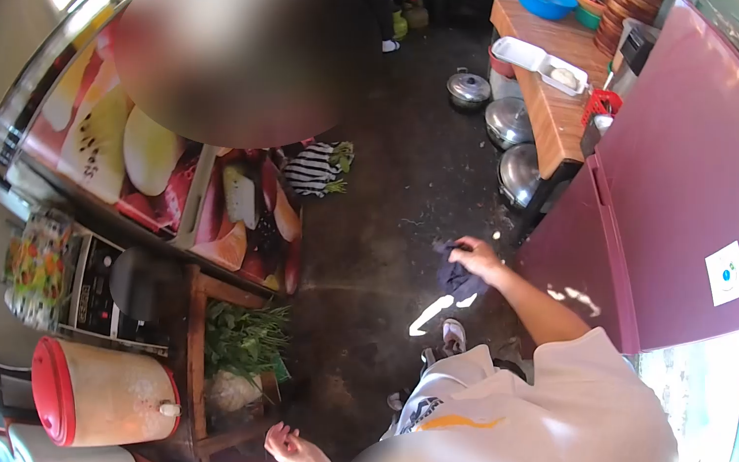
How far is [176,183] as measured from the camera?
0.667 meters

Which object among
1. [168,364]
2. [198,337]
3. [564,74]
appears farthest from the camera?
[564,74]

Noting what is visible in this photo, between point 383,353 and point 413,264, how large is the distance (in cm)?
46.7

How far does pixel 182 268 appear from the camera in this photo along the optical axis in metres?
0.730

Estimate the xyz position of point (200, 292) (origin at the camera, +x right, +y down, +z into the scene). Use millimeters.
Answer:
(-511, 180, 795)

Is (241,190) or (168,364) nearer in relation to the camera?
(168,364)

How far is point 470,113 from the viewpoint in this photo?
1.824 m

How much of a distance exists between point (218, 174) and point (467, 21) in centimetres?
245.9

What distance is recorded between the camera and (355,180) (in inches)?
68.10

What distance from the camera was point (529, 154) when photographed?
4.416 ft

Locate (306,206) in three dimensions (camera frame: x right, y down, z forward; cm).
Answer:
(-35.2, -13.8, 165.8)

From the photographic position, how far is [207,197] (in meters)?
0.818

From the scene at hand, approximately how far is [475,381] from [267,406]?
1.095 metres

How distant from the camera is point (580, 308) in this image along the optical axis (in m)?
1.356

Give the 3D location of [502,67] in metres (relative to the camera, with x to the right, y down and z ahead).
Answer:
(0.782, -0.987, 1.499)

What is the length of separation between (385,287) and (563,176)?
0.964 m

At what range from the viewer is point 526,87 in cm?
98.1

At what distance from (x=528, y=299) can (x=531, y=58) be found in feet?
3.075

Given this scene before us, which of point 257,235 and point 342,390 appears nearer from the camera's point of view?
point 257,235

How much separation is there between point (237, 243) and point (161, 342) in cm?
42.4

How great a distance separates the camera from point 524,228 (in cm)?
127.6

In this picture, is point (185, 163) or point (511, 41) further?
point (511, 41)

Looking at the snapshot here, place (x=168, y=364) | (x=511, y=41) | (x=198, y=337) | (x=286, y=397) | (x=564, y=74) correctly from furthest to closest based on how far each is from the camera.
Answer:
(x=286, y=397)
(x=511, y=41)
(x=564, y=74)
(x=198, y=337)
(x=168, y=364)
